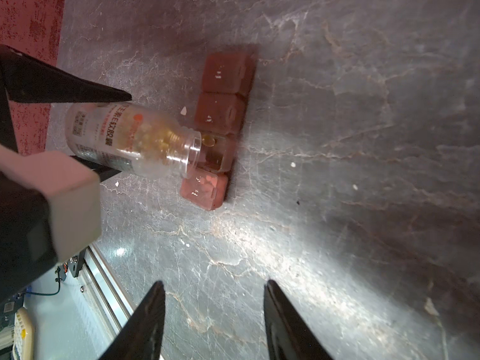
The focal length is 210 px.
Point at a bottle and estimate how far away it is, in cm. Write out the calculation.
Position in the image: (122, 135)
Edges: (65, 119), (198, 156)
Size in pixels = sqrt((198 - 65)**2 + (156 - 119)**2) = 138 px
Physical size ~ 9.7 cm
Distance from the camera = focal length * physical size / size in pixels = 210 * 9.7 / 138 = 14.8 cm
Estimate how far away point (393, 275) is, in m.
0.114
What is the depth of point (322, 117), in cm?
13.8
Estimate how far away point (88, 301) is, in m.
0.358
